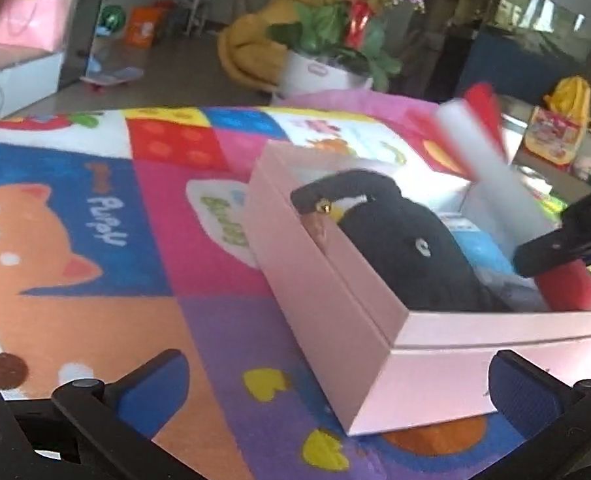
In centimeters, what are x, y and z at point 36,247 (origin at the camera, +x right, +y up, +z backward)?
(-14.9, -0.4, -25.3)

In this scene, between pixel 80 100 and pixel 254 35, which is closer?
pixel 254 35

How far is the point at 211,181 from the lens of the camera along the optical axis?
1.343ft

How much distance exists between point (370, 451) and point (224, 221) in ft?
0.67

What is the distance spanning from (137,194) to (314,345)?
0.19 meters

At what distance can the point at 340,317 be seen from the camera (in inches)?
8.38

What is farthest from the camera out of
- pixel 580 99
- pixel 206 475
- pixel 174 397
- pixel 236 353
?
pixel 580 99

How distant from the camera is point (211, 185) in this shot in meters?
0.41

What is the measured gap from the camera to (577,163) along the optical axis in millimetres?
1833

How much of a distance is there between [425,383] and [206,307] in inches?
4.79

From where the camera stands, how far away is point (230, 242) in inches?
12.90

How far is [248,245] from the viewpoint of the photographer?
0.33 m

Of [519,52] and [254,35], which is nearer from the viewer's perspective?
[254,35]

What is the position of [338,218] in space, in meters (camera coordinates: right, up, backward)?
(0.020, 0.010, -0.228)

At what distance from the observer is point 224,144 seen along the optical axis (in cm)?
49.5

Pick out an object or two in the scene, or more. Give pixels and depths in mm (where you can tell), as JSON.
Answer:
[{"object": "bright cartoon patchwork blanket", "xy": [9, 262], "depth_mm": 233}, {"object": "flower pot", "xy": [335, 21], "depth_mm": 1232}, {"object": "pink box", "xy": [335, 295], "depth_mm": 218}, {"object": "foam rocket", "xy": [492, 177]}]

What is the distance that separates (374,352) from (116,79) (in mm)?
2725

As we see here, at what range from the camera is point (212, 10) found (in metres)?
5.21
